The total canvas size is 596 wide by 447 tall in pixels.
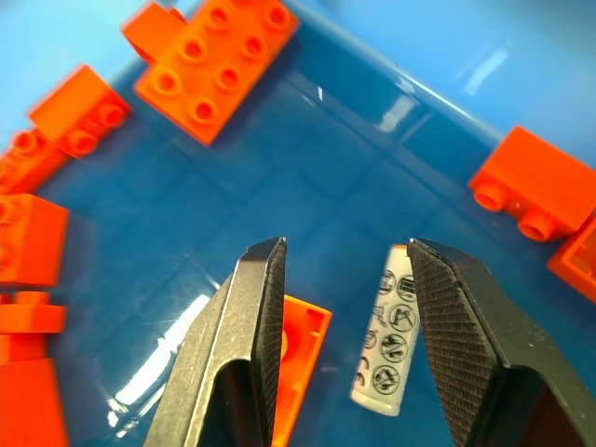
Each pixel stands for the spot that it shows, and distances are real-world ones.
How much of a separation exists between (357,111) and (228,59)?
0.052 meters

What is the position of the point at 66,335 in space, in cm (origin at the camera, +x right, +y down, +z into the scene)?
(-8.2, 4.1, 13.1)

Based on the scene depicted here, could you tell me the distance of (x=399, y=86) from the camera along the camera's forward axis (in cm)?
13.7

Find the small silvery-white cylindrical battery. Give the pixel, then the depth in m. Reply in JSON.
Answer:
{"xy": [391, 328], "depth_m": 0.111}

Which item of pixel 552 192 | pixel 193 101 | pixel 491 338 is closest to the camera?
pixel 491 338

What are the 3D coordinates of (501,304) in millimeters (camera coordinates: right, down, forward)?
(39, 15, 69)

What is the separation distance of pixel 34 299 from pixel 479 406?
13.9cm

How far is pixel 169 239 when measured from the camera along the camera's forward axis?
13.4 cm

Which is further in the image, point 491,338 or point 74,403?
point 74,403

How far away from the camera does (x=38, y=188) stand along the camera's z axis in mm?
148

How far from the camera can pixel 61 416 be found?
0.407 feet

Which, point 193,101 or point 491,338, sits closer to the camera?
point 491,338

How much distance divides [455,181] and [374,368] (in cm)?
6.8

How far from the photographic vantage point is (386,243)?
124mm

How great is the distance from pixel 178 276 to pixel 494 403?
0.103 meters

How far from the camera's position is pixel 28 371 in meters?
0.121

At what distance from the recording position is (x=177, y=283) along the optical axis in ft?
0.430

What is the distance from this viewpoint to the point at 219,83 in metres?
0.133
